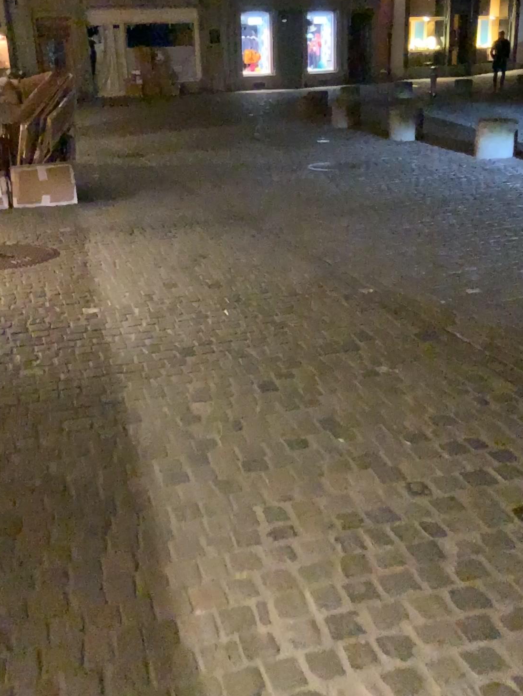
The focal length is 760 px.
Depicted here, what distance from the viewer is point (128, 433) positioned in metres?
2.89

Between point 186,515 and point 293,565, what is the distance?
0.42m

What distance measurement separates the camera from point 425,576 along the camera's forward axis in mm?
2062

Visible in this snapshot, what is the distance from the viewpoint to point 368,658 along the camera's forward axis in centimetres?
179

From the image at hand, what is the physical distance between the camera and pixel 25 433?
2.90 m

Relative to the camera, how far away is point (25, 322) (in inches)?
162

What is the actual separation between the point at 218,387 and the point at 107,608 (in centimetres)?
143

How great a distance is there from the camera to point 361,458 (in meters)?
2.69

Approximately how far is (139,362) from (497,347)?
1710mm

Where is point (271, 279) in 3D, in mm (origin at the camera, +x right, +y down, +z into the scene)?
(66, -428, 4765)

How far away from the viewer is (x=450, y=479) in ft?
8.32

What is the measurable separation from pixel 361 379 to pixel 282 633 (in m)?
1.62

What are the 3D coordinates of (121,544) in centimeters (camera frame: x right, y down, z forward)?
(-41, 58, 223)

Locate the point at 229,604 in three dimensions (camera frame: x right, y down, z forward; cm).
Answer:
(-8, 67, 197)

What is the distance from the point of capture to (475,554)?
215cm

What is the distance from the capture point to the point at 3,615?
1.94 m

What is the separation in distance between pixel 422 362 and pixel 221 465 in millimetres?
1275
